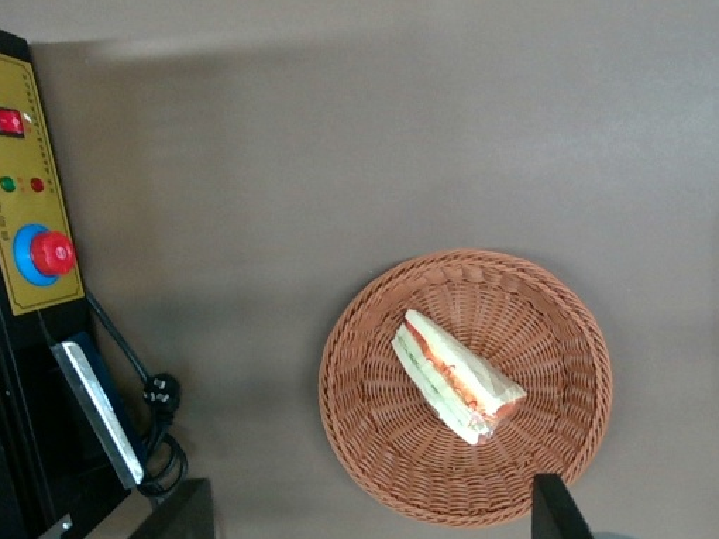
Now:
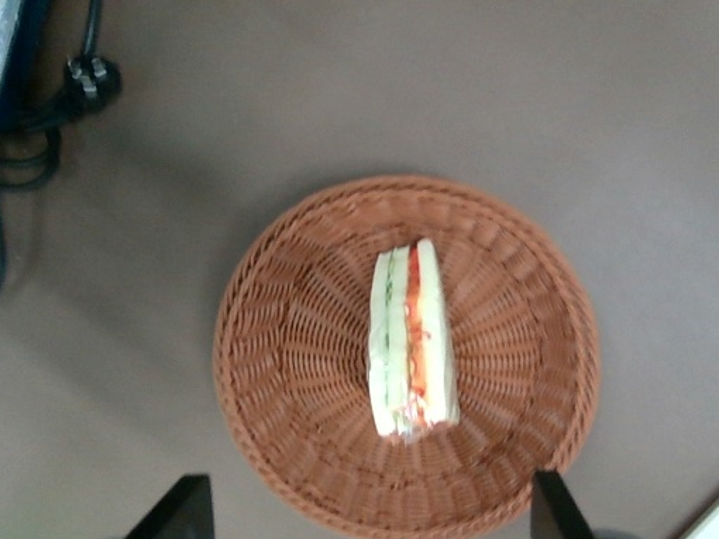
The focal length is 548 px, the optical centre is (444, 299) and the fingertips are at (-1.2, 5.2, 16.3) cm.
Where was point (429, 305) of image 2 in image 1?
[439, 348]
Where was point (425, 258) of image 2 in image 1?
[417, 322]
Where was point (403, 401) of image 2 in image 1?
[469, 415]
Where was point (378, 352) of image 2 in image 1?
[434, 398]
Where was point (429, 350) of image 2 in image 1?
[460, 375]
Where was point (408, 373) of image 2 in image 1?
[460, 397]
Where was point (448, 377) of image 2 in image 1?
[490, 381]
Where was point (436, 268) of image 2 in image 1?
[429, 322]
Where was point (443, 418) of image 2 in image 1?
[500, 406]
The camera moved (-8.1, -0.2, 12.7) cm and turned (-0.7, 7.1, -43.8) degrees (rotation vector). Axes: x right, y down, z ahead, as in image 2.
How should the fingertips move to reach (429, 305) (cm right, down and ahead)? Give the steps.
Match in image 1: (439, 348)
Lens distortion: small
Without the rotation = (439, 348) rotated by (0.7, -7.1, 43.8) degrees = (347, 300)
Shift in x = 347 - 429 = -82 px
Pixels from centre = 347 - 444 = -97 px
Depth = (focal length * move right - pixels from centre * move ahead) / shift = (548 * (-8.1) - (-97) * 12.7) / (-82) = (-4438.8 - (-1231.9)) / (-82) = -3206.9 / (-82) = 39.1 cm
Right of the camera = (x - centre x) * depth / focal length = (429 - 444) * 39.1 / 548 = -1.1 cm
Down from the camera = (y - centre y) * depth / focal length = (305 - 299) * 39.1 / 548 = 0.4 cm
From the fingertips = (right, down, depth) - fingertips = (-1.1, 0.4, 39.1) - (-1.2, 5.2, 16.3) = (0.1, -4.8, 22.8) cm
Between the fingers? no
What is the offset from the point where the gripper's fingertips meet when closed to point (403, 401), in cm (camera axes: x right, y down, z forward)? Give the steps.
Match in image 1: (469, 415)
Lens distortion: small
Without the rotation = (469, 415) rotated by (0.7, -7.1, 43.8) degrees = (322, 370)
Shift in x = 322 - 403 = -81 px
Pixels from centre = 322 - 444 = -122 px
Depth = (focal length * move right - pixels from centre * move ahead) / shift = (548 * (-8.1) - (-122) * 12.7) / (-81) = (-4438.8 - (-1549.4)) / (-81) = -2889.4 / (-81) = 35.7 cm
Right of the camera = (x - centre x) * depth / focal length = (403 - 444) * 35.7 / 548 = -2.7 cm
Down from the camera = (y - centre y) * depth / focal length = (401 - 299) * 35.7 / 548 = 6.6 cm
From the fingertips = (right, down, depth) - fingertips = (-2.7, 6.6, 35.7) - (-1.2, 5.2, 16.3) = (-1.5, 1.4, 19.4) cm
Between the fingers? no
